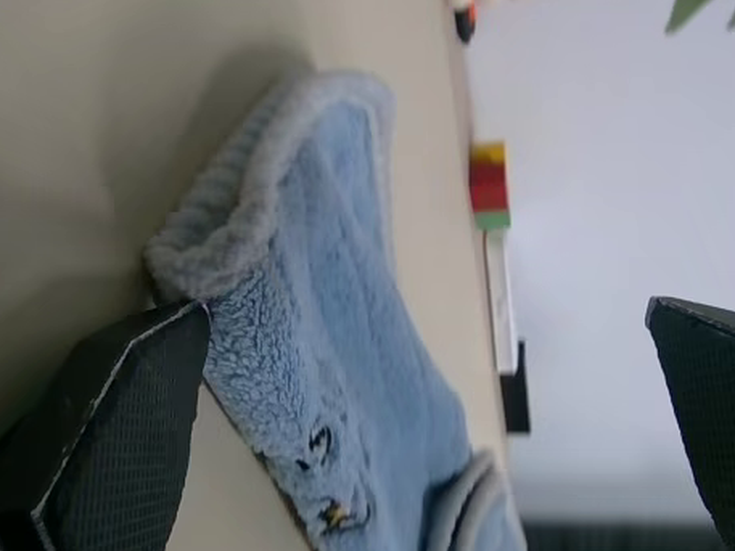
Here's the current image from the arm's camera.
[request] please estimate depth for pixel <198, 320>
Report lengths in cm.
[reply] 9.0 cm
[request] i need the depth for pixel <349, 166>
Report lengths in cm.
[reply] 15.8 cm
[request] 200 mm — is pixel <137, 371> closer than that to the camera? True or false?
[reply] true
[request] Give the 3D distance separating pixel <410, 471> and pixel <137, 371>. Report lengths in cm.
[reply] 16.7 cm
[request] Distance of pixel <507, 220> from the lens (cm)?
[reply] 72.4 cm
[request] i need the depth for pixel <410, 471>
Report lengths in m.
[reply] 0.223 m
